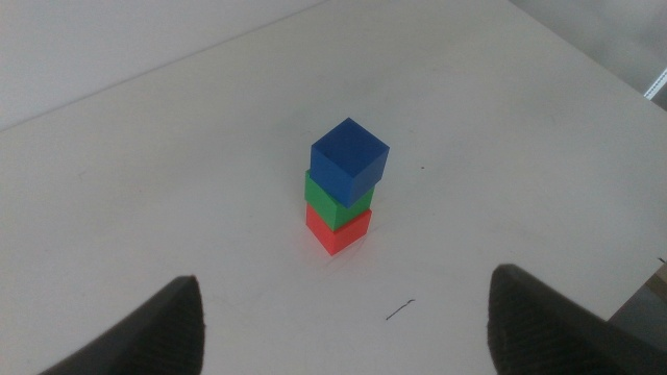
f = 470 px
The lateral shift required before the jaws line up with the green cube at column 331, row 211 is 0.5 centimetres to the left.
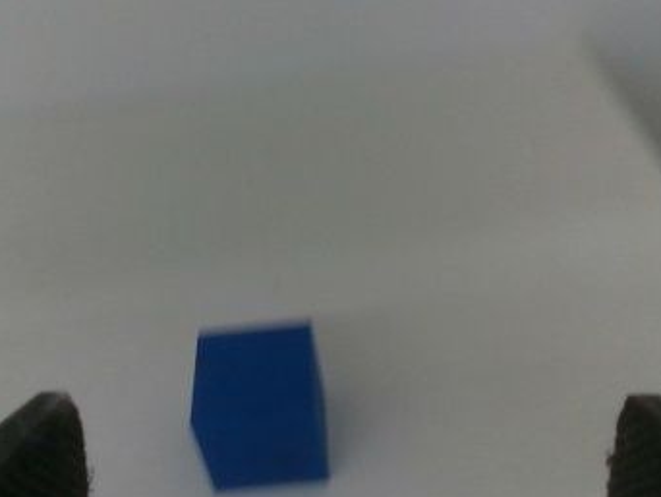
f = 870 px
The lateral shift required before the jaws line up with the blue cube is 2.4 centimetres to the left.
